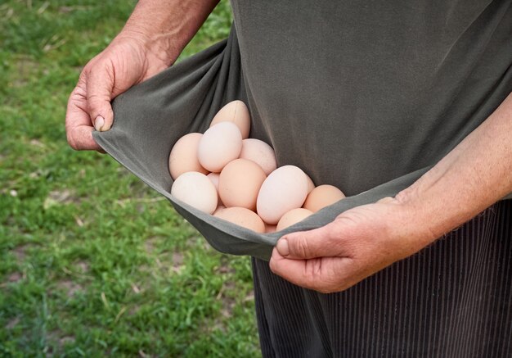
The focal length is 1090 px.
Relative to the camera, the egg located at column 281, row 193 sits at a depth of 979 millimetres.
